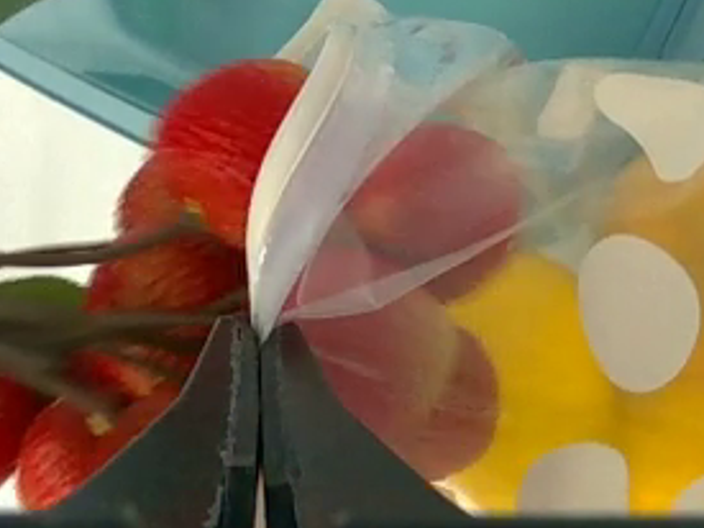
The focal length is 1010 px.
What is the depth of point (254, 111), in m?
0.191
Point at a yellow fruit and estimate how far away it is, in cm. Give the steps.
Pixel: (520, 316)
Opposite edges: (529, 254), (532, 462)
Span in the image = √((532 - 529)² + (462 - 254)²) = 208 px
True span ≈ 3.4 cm
Depth = focal length × true span / span in the image = 1010 × 3.4 / 208 = 16.5 cm
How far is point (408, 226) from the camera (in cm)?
15.8
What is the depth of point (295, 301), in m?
0.143
